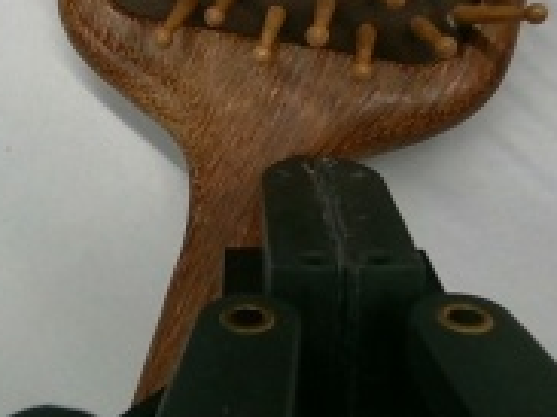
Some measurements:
The distance from the camera to point (427,126) is 4.0 in.
From the lens, point (53,141) is about 5.0 in away.
The image puts point (345,62) at a depth of 3.9 in.
The straight-line distance between point (251,47) and point (263,171) is 0.8 in.
